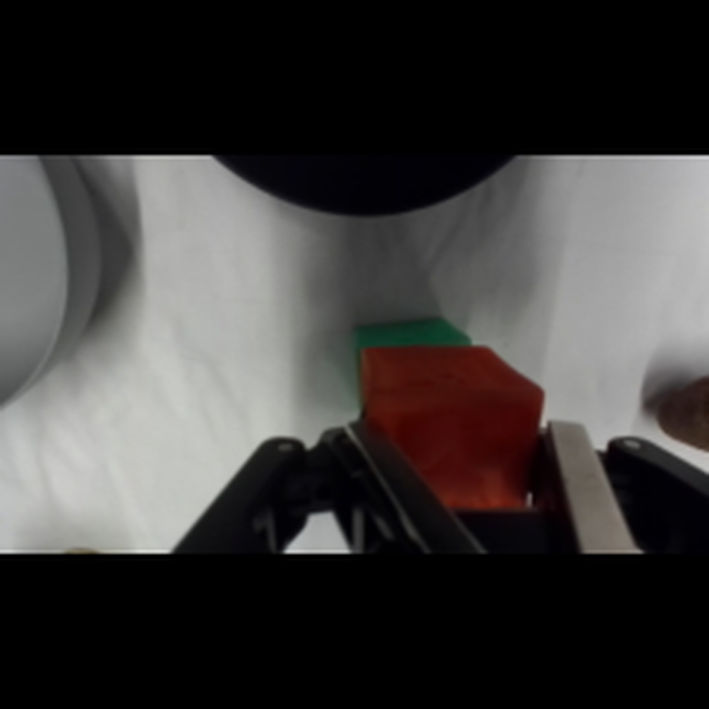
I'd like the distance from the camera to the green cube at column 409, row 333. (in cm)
I'd say 20.4 cm.
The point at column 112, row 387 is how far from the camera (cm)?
Approximately 23.0 cm.
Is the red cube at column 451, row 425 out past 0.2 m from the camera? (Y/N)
N
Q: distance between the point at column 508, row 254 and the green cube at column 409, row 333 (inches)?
The distance is about 2.9 in.
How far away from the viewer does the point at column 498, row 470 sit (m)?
About 0.119 m.
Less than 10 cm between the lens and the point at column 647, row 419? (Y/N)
N
